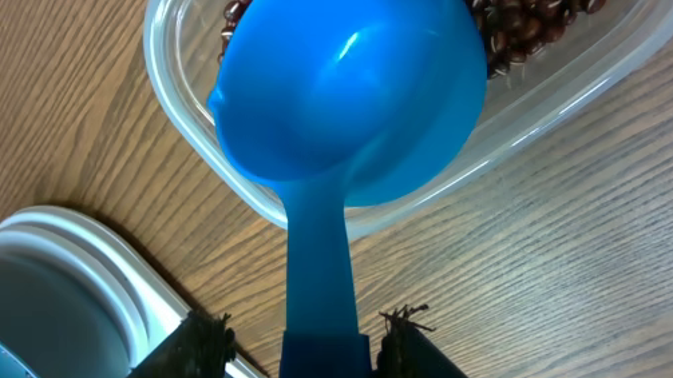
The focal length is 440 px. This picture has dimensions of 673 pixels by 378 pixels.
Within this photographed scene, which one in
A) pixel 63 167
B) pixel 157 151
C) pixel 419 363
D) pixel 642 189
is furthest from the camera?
pixel 63 167

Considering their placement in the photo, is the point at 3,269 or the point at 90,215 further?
the point at 90,215

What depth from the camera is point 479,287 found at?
24.6 centimetres

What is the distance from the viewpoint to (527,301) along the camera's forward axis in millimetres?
242

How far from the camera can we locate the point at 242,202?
25.9cm

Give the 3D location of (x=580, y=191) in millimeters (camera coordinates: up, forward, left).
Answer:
(-1, 209, -113)

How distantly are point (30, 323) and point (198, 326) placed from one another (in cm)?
20.0

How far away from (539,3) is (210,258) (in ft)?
0.764

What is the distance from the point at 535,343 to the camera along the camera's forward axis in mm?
253

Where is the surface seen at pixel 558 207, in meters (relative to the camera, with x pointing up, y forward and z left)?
(-0.009, 0.215, -0.106)

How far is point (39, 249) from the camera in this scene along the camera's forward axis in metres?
0.261

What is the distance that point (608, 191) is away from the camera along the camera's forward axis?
0.206 m

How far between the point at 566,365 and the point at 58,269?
12.08 inches

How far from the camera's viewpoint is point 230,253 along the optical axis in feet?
0.915

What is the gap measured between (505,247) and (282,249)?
12.5 cm

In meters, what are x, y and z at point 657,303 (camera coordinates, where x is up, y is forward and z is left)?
(-0.057, 0.225, -0.158)

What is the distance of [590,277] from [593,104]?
9.0 centimetres

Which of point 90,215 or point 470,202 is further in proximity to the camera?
point 90,215

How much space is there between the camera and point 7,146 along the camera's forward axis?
0.288m

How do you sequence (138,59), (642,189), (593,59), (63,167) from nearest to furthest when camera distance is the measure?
(593,59) → (642,189) → (138,59) → (63,167)

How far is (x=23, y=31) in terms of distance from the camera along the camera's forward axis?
24.3cm

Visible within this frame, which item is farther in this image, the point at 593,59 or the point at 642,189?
the point at 642,189

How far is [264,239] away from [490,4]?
18.0 cm
